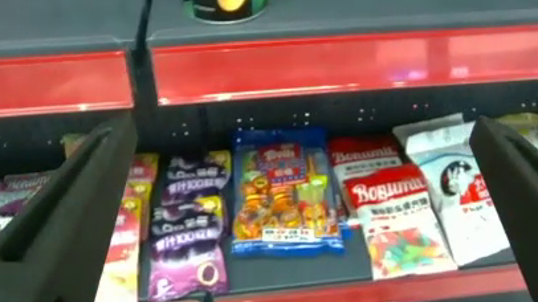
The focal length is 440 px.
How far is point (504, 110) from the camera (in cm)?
82.5
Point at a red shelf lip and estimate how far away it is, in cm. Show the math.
Position in the image: (257, 69)
Opposite edges: (424, 31), (428, 85)
Size in pixels = √((428 − 424)² + (85 − 31)²) = 54 px
Actual size ≈ 3.9 cm
Depth = focal length × actual size ÷ size in pixels = 440 × 3.9 ÷ 54 = 31.8 cm
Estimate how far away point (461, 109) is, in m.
0.81
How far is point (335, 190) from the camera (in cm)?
70.5
